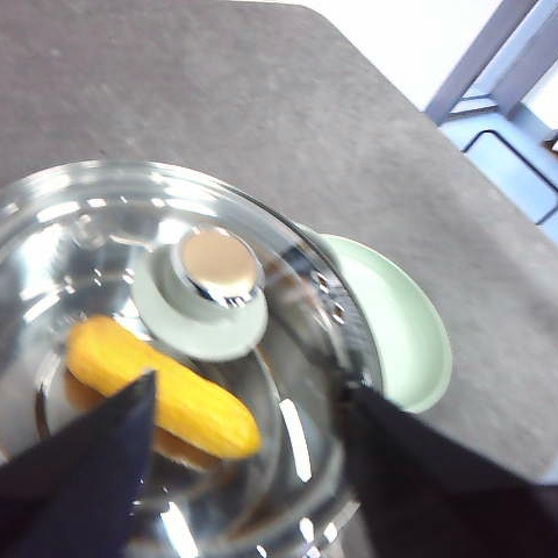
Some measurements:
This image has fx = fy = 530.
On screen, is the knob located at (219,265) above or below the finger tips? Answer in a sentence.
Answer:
The knob located at (219,265) appears above the finger tips in the image.
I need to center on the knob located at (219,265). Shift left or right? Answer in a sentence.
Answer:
With respect to the fingers, the knob located at (219,265) is located on the left.
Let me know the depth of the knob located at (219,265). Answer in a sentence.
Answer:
Along the camera's viewing axis, the knob located at (219,265) is 0.244 meters out.
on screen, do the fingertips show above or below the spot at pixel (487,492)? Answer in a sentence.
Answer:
In the image, the fingertips are above the spot at pixel (487,492).
